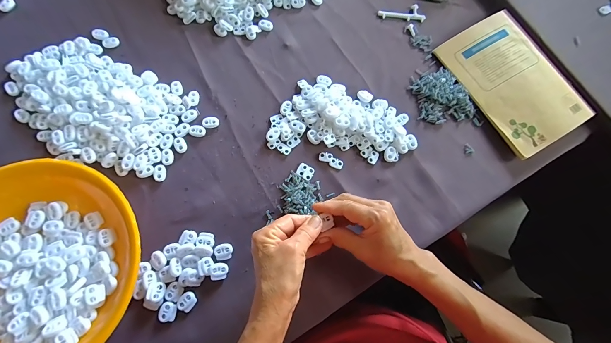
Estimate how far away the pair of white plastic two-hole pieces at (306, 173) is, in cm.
39.4
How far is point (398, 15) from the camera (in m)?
0.461
